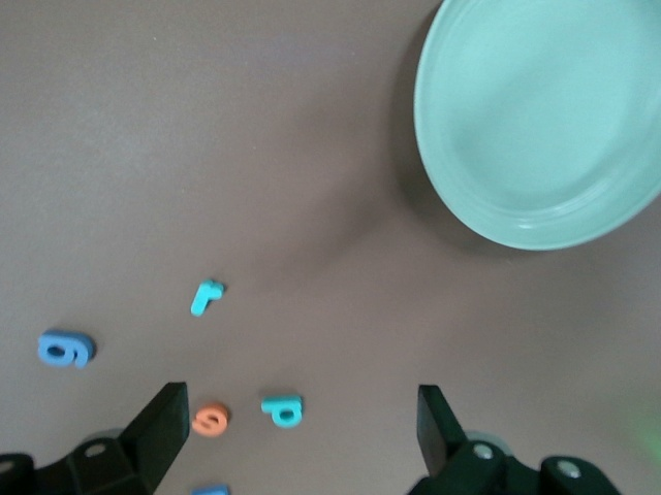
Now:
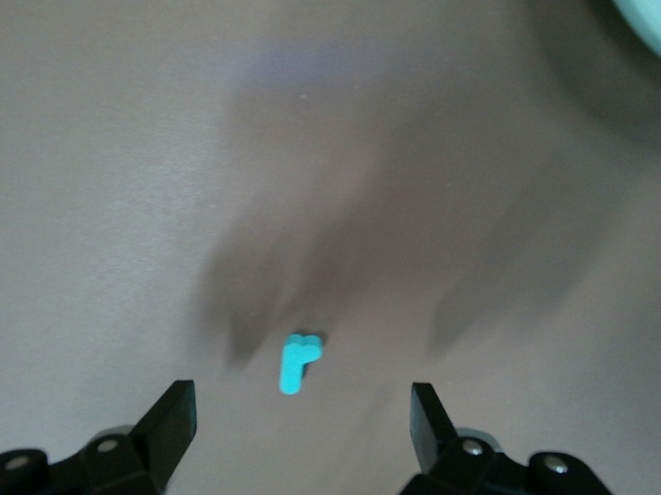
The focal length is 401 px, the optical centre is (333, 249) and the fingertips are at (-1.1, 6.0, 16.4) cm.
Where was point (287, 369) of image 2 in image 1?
[197, 299]
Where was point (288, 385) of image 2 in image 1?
[196, 309]
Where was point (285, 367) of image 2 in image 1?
[196, 298]
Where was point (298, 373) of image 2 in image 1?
[204, 303]
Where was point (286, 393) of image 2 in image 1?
[194, 314]
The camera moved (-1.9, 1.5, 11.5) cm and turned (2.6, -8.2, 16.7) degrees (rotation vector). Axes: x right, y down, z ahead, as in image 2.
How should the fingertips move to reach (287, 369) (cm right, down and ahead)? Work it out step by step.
Same point in image 1: (197, 299)
Lens distortion: small
With the camera's turn undone = (197, 299) rotated by (-2.6, 8.2, -16.7) degrees = (279, 343)
Parallax in y = 343 - 369 = -26 px
Pixels from centre = 343 - 249 = 94 px
Depth = (focal length * move down - pixels from centre * move ahead) / parallax = (401 * 1.5 - 94 * 11.5) / (-26) = (601.5 - 1081) / (-26) = -479.5 / (-26) = 18.4 cm
Right of the camera = (x - centre x) * depth / focal length = (287 - 333) * 18.4 / 401 = -2.1 cm
Down from the camera = (y - centre y) * depth / focal length = (369 - 249) * 18.4 / 401 = 5.5 cm
Offset = (right, down, depth) - fingertips = (-2.1, 5.5, 18.4) - (-1.1, 6.0, 16.4) = (-1.0, -0.5, 2.0) cm
Between the fingers? no
